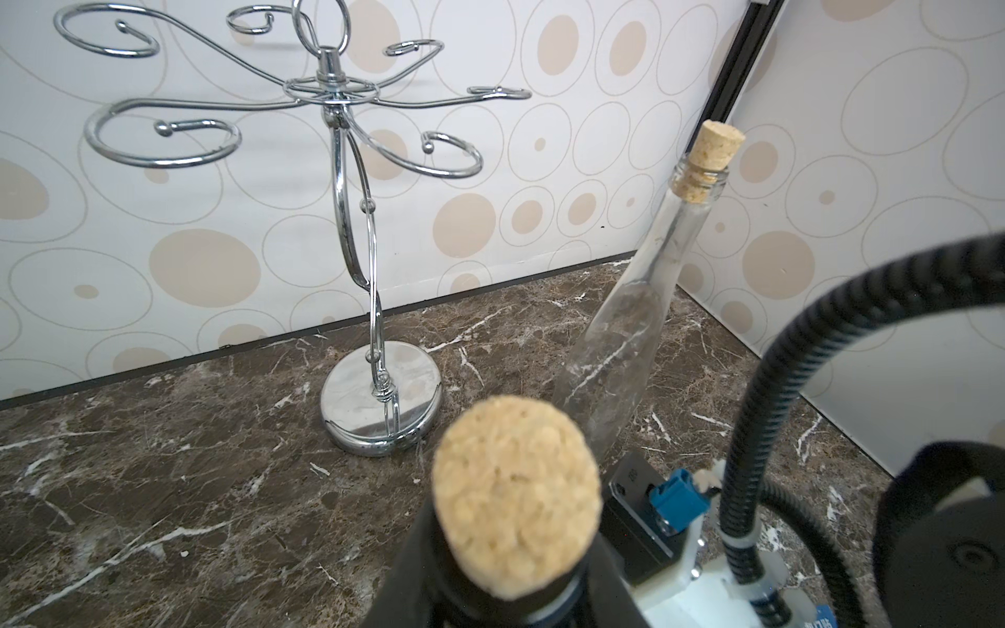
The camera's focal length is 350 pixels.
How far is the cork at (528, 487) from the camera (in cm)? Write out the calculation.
Physical size ≈ 2.6 cm
Endpoints: (440, 524), (594, 461)
Apparent size = √((594 - 440)² + (524 - 461)²) = 166 px
Distance from the camera = focal length × physical size / apparent size = 350 × 2.6 / 166 = 5.5 cm
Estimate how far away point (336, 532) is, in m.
0.338
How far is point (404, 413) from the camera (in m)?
0.407
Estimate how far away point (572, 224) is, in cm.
64.5
